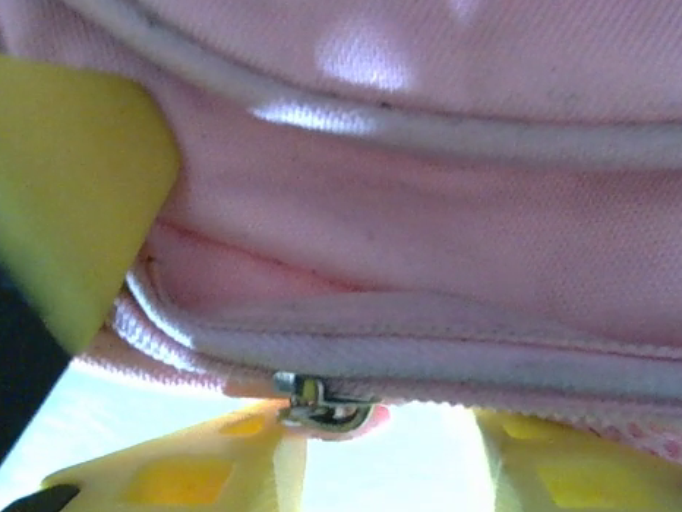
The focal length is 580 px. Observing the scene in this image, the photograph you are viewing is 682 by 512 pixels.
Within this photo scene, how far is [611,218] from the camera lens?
0.258 ft

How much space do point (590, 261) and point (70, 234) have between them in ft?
0.22

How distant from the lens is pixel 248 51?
0.08 metres

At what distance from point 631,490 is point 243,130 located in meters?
0.07

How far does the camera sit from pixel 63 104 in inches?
2.76

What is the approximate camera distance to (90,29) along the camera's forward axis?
0.09 m

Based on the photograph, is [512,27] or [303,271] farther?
[303,271]

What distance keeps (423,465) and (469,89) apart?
11.0cm

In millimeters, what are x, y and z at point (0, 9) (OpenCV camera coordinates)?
(-51, -37, 87)

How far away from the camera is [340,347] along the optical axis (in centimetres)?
8.2

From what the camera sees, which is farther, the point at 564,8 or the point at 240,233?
the point at 240,233

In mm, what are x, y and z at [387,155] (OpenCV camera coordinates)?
(7, -15, 83)

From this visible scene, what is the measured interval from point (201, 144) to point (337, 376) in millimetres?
40

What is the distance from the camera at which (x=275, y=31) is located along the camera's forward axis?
77 mm

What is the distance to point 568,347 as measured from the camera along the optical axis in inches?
3.00

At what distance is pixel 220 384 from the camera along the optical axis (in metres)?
0.09

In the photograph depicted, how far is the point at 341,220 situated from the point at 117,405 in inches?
3.99

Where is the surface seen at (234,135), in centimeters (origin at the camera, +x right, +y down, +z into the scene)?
(-1.6, -1.8, 8.6)

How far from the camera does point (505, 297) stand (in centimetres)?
8.5

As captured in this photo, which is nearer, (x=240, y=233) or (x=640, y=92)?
(x=640, y=92)

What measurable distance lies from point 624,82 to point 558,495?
0.167ft
